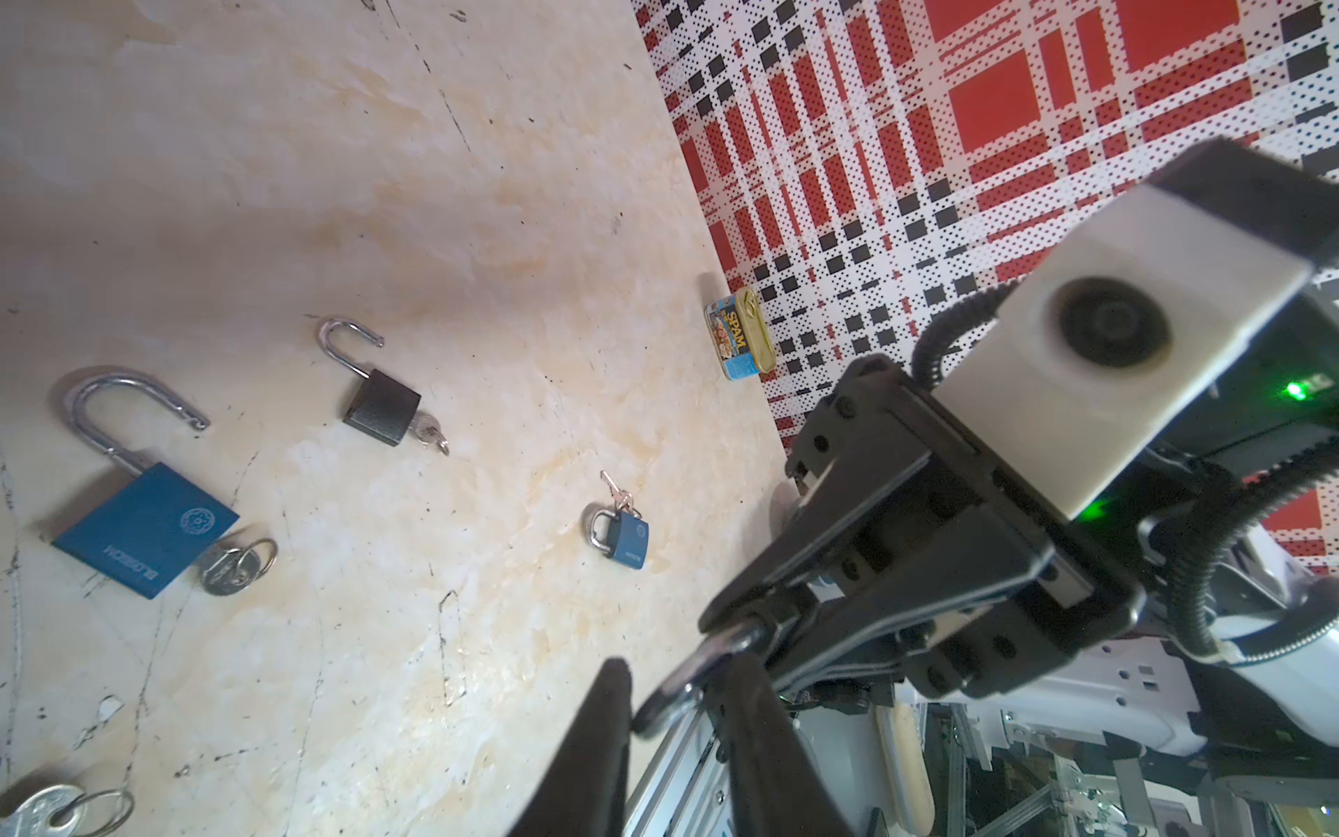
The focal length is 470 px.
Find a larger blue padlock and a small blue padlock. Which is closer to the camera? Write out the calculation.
Larger blue padlock: at (150, 530), depth ≈ 18.2 cm
Small blue padlock: at (630, 533), depth ≈ 38.6 cm
Depths: 18.2 < 38.6
Answer: larger blue padlock
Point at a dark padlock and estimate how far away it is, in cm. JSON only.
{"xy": [383, 405], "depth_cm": 25.9}
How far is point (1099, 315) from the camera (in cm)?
9.5
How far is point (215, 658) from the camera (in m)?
0.198
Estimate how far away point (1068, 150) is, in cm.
49.0
